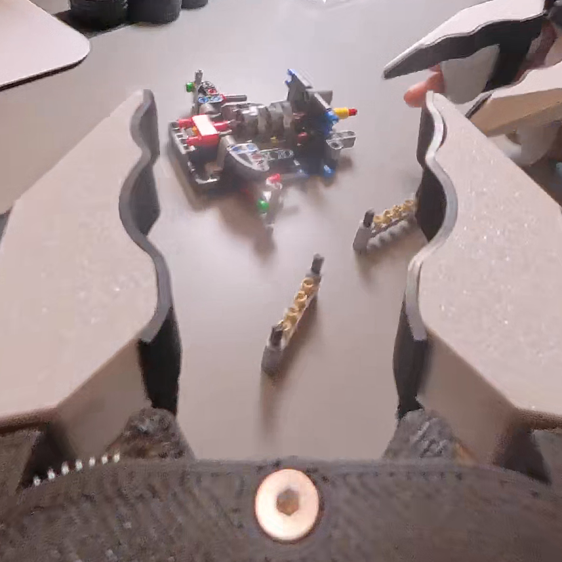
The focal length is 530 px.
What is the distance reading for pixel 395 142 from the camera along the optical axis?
33.5 centimetres

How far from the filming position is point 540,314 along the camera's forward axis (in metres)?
0.077

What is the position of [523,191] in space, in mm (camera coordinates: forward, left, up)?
(95, -45, 17)

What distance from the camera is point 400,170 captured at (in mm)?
317

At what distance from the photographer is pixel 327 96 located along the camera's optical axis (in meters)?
0.291

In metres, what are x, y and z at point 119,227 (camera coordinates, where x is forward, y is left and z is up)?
(0.089, 0.027, 0.010)

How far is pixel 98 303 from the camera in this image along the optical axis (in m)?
0.078

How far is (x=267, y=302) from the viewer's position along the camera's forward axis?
0.244 meters

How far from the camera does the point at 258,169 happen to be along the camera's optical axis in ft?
0.847

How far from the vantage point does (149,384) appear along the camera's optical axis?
0.079 meters

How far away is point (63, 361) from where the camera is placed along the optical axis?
72 millimetres

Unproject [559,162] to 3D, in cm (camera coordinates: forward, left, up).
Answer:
(34.9, -19.1, 8.2)
